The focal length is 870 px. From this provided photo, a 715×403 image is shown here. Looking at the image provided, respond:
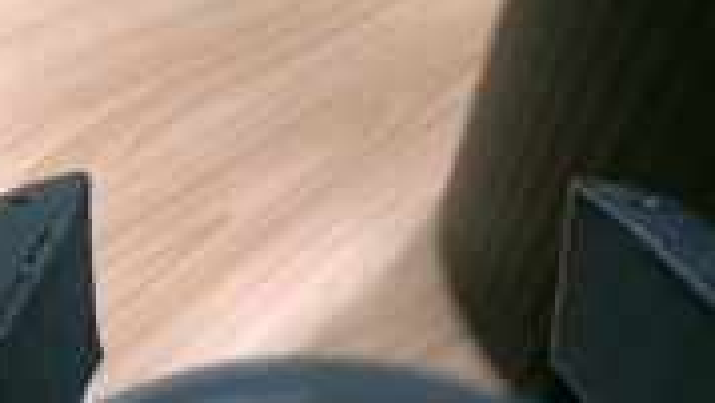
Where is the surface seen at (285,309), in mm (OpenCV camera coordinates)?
(-25, 36, 290)

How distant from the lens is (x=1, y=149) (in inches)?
12.30

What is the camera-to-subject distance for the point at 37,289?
2.95 inches

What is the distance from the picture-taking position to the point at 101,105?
1.114ft

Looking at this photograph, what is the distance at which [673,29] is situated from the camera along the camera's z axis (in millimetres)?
202

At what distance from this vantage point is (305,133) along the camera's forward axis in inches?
13.90

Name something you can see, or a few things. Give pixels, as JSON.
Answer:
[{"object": "ring", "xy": [345, 401]}]

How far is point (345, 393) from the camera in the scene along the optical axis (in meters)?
0.258

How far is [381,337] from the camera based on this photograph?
291 mm

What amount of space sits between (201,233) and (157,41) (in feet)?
0.372

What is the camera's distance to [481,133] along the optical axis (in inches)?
11.16

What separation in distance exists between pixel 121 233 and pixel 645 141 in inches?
6.78

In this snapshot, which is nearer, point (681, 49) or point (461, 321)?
point (681, 49)

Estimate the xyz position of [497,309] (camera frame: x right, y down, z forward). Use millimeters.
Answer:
(43, 34, 284)

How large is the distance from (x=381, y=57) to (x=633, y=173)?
0.193m

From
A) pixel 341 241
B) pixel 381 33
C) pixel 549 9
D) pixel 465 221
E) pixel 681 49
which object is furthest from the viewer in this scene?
pixel 381 33

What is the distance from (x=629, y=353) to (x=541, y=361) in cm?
18.7

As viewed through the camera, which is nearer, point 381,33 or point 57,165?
point 57,165
